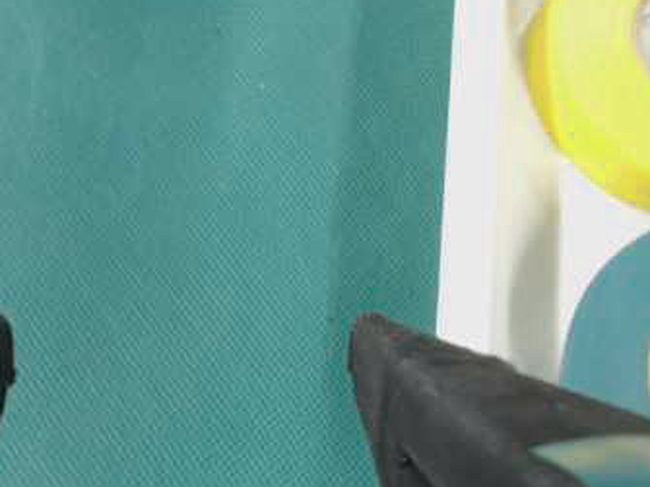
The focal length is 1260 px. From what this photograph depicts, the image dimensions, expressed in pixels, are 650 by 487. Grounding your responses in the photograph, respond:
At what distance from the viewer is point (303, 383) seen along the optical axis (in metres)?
0.276

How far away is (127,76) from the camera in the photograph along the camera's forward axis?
0.960ft

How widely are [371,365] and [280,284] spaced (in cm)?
13.9

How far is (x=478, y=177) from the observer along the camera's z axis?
0.291 meters

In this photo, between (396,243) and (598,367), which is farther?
(396,243)

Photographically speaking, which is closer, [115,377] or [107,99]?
[115,377]

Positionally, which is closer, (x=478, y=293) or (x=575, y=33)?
(x=478, y=293)

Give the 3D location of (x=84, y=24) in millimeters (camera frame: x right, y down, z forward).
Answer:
(-56, -51, 295)

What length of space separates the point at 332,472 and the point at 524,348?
0.054 meters

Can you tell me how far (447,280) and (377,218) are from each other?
1.13 inches

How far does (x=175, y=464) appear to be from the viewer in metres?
0.263

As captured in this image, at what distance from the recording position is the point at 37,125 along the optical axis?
0.283 meters

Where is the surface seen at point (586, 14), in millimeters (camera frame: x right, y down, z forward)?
(61, -53, 304)

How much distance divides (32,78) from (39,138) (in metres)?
0.015

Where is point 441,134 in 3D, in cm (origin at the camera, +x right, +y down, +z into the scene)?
(2.8, -2.6, 30.7)

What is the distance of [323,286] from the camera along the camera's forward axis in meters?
0.286

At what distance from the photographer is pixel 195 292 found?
278 millimetres

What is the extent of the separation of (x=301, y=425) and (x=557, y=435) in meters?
0.171

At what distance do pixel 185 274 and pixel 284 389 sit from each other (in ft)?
0.110

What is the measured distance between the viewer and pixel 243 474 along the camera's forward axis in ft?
0.871

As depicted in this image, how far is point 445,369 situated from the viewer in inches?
4.92
